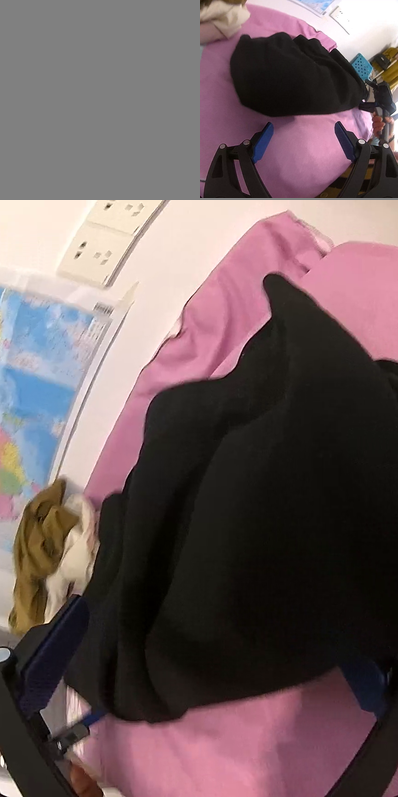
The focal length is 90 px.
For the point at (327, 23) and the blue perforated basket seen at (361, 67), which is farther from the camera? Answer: blue perforated basket seen at (361, 67)
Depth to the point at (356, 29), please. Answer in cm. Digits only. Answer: 43.1
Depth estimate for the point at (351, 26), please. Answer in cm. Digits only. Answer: 40.3
